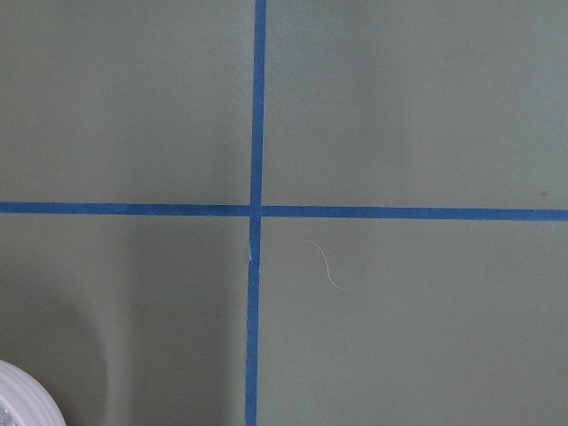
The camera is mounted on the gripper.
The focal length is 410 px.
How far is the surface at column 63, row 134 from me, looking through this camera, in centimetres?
~37.3 centimetres
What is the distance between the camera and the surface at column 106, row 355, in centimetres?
~36.2 centimetres
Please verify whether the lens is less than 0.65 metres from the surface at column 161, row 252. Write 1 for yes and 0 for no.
1
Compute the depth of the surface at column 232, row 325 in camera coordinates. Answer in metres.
~0.363 metres
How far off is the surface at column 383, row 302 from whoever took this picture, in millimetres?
~364 millimetres
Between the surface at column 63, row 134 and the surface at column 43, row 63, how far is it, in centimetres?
~7.0 centimetres
